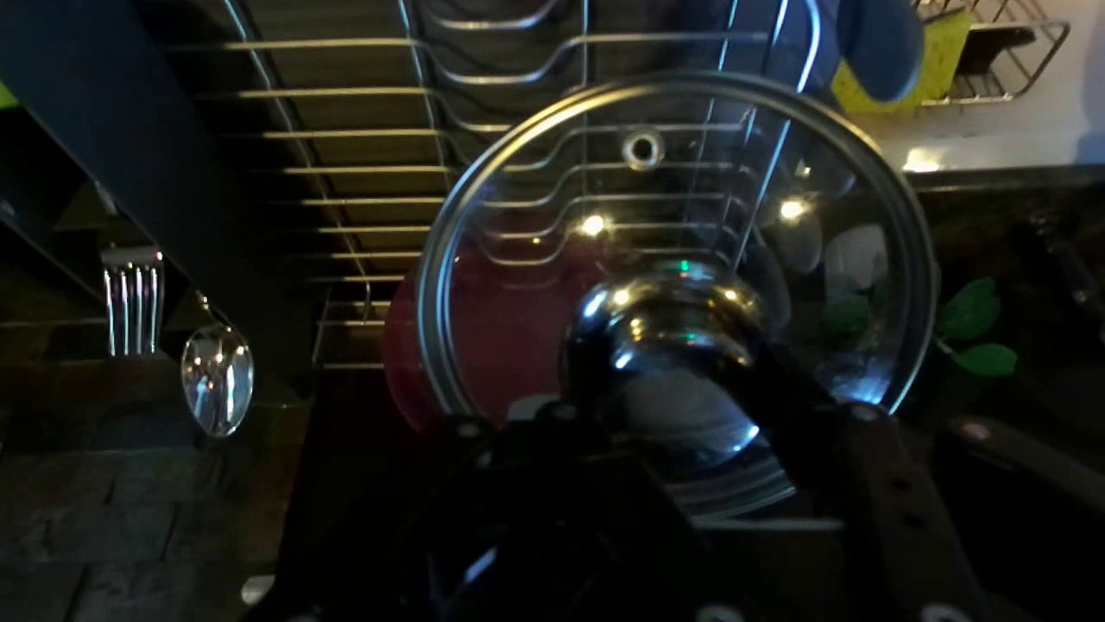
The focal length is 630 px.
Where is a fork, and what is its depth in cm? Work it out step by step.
Location: (132, 297)
Endpoints: (131, 247), (137, 356)
Size in the image = √((137 - 131)² + (356 - 247)²) = 109 px
Actual size ≈ 5.4 cm
Distance from the camera = focal length × actual size / size in the image = 630 × 5.4 / 109 = 31.2 cm
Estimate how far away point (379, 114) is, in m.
0.376
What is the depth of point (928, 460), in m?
0.119
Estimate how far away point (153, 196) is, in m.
0.307
